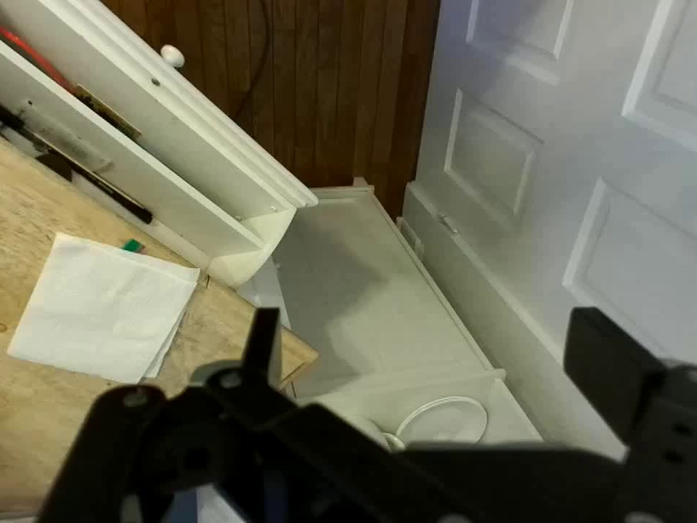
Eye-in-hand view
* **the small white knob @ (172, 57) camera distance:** 0.594 meters
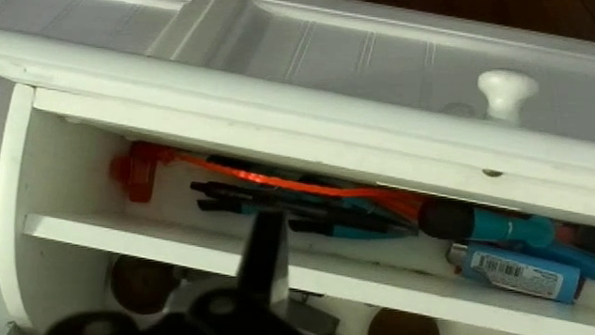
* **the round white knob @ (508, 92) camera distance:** 0.318 meters
